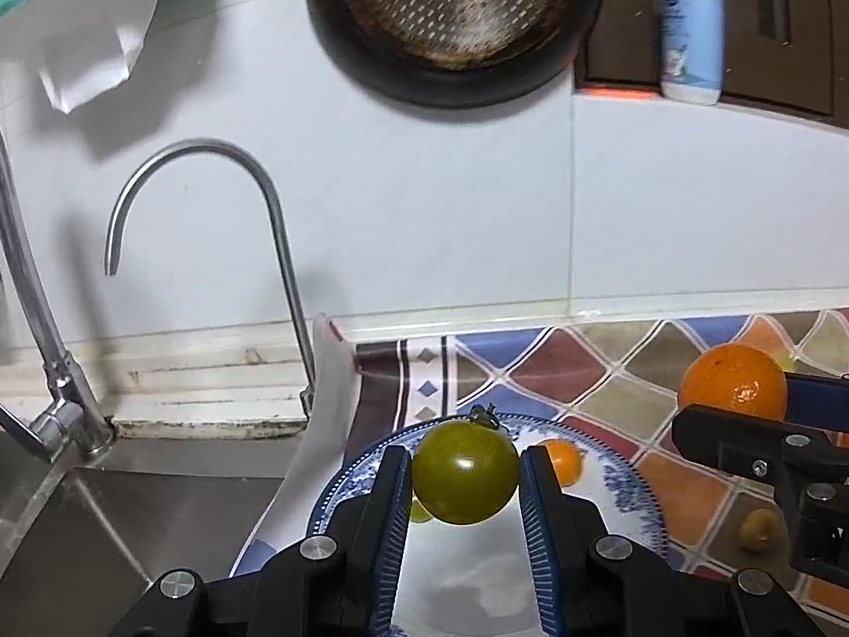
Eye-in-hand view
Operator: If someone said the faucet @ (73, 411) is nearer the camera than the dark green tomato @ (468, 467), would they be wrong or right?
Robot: wrong
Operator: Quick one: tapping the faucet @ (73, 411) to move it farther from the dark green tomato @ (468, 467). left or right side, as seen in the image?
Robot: right
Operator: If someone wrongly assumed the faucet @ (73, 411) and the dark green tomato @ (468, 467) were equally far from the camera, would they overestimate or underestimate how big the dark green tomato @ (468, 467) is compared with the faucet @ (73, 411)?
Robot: overestimate
